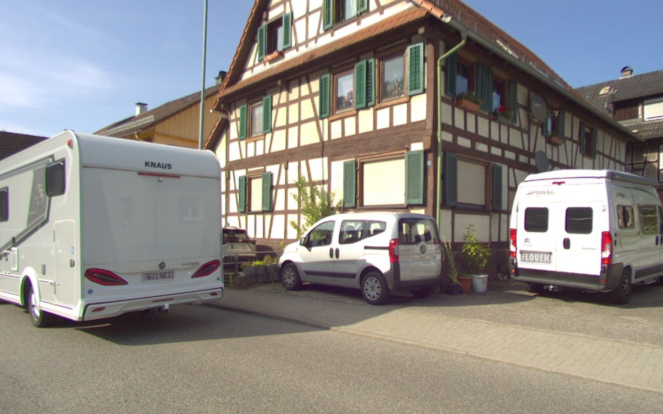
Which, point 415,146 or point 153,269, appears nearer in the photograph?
point 153,269

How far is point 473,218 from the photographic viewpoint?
11.2 m

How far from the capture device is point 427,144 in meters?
10.0

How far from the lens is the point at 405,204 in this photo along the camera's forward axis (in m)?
10.4

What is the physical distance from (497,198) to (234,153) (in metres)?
7.92

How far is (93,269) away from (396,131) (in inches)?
290

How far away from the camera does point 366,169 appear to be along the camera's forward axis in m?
11.5

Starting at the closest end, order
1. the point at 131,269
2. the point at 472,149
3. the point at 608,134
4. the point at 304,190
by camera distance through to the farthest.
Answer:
the point at 131,269 < the point at 472,149 < the point at 304,190 < the point at 608,134

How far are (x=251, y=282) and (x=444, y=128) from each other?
6150 mm

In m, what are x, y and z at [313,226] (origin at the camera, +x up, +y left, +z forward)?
(-0.49, 0.47, 11.66)

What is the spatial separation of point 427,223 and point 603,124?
13.3 metres

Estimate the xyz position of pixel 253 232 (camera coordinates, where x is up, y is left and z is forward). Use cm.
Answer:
(-37, 114, 666)

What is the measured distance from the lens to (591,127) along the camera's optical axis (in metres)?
17.9

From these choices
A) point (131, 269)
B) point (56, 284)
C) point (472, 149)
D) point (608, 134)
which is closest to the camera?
point (131, 269)

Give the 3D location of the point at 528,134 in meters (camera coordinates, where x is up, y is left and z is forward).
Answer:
(2.16, -6.07, 13.74)

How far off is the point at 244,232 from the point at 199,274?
93 cm

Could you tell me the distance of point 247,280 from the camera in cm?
650

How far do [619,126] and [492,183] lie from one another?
393 inches

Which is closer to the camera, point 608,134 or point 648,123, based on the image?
point 608,134

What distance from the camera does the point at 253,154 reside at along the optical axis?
22.5 feet

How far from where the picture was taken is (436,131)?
398 inches

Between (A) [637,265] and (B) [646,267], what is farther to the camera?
(B) [646,267]

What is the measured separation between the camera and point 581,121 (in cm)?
1705
